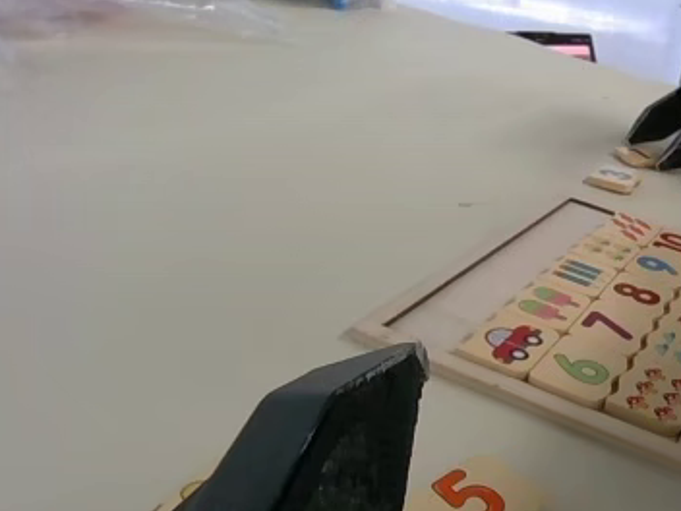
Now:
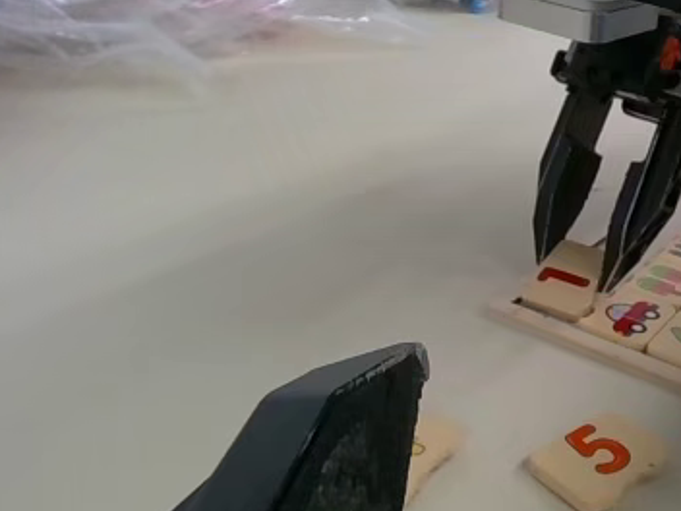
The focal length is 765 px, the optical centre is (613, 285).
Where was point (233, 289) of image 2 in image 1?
[33, 312]
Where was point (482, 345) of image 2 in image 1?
hidden
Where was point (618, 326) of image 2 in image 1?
[498, 352]
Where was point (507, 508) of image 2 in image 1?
out of view
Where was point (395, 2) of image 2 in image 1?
out of view
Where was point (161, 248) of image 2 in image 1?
out of view
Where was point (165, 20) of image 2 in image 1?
out of view
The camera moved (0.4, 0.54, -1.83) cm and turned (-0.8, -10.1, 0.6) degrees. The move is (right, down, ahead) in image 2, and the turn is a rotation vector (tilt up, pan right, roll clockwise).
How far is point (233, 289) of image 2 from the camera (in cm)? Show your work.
Match in image 1: (33, 312)
Lens distortion: too large to triangulate
Depth by eye ~ 28.9 cm
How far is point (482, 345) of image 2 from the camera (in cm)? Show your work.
Match in image 1: hidden, so can't triangulate
Depth by eye ~ 27.8 cm
